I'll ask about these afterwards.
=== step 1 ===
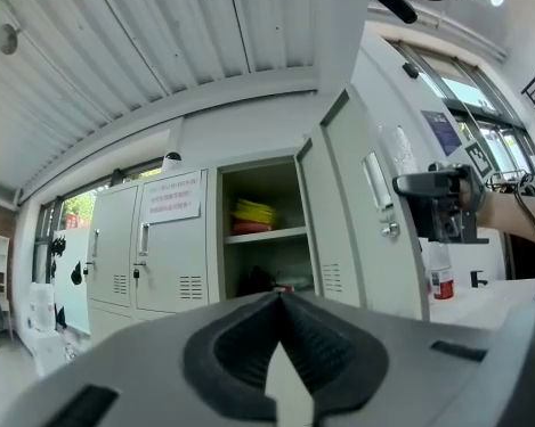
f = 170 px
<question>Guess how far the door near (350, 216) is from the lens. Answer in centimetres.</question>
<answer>28.8 cm</answer>
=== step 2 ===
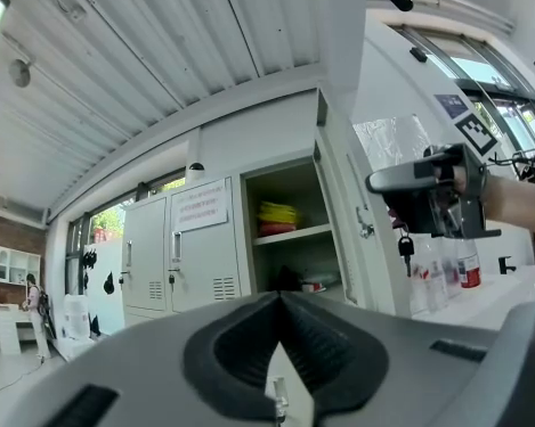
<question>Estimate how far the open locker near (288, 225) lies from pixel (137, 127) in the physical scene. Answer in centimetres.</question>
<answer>178.1 cm</answer>
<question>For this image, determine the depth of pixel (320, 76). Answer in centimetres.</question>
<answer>99.5 cm</answer>
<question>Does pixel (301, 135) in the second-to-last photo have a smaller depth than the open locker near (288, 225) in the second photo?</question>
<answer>no</answer>
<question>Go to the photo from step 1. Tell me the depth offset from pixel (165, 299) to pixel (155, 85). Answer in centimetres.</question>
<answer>64.2 cm</answer>
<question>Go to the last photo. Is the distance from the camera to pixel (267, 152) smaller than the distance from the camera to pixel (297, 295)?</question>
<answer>no</answer>
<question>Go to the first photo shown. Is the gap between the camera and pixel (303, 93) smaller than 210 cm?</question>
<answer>yes</answer>
